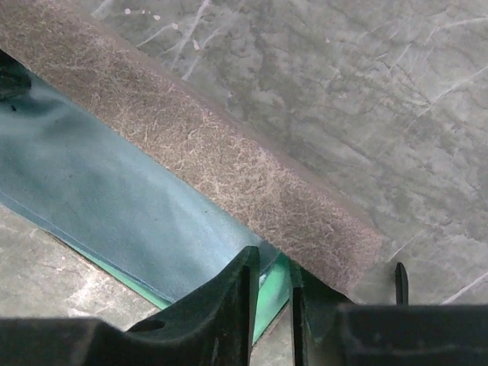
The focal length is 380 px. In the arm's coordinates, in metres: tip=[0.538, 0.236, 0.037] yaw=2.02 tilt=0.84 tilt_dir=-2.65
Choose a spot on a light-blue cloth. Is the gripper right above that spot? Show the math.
Light-blue cloth: at (43, 157)
Spot straight below the gripper: (276, 252)
Offset right in the image ≈ -0.101 m
Offset up in the image ≈ 0.040 m
Image right, in the arm's axes = (cos(yaw), sin(yaw)) = (cos(2.02), sin(2.02)) = (-0.434, 0.901)
Image up, in the arm's axes = (-sin(yaw), cos(yaw)) = (-0.901, -0.434)
Move = offset right · image right + offset up · image up = -0.101 · (-0.434, 0.901) + 0.040 · (-0.901, -0.434) = (0.008, -0.108) m
New position = tip + move = (0.538, 0.236) + (0.008, -0.108) = (0.546, 0.128) m
Distance to move = √(0.008² + (-0.108)²) = 0.108 m
Lined up (within 0.02 m)? 0.108 ≥ 0.02, so no
